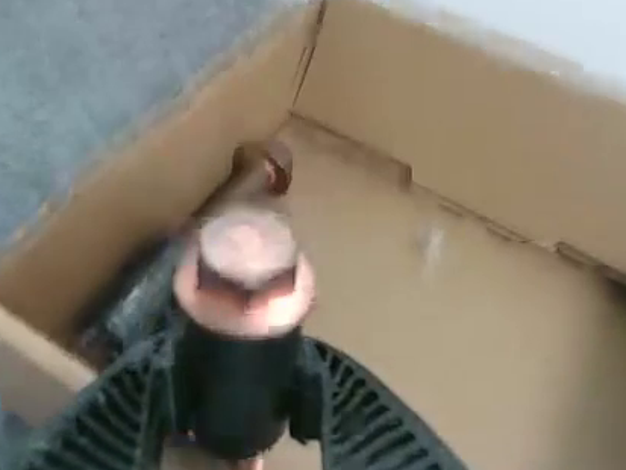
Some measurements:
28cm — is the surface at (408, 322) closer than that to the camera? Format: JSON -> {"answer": true}
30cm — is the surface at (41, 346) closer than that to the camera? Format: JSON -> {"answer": true}
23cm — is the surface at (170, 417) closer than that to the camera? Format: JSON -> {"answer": true}
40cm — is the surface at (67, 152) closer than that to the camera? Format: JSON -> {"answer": true}
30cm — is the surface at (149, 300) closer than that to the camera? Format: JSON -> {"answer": true}
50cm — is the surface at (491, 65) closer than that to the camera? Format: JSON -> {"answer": true}
